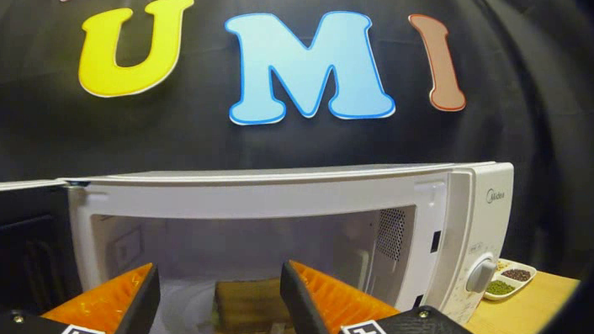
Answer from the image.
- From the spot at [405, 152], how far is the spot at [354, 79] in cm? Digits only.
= 20.7
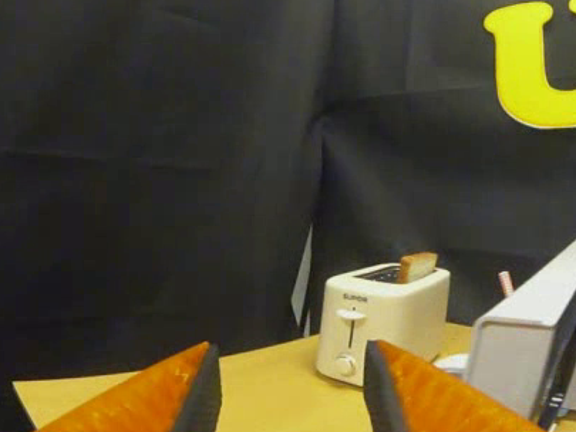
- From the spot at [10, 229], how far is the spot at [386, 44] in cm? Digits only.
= 94.3
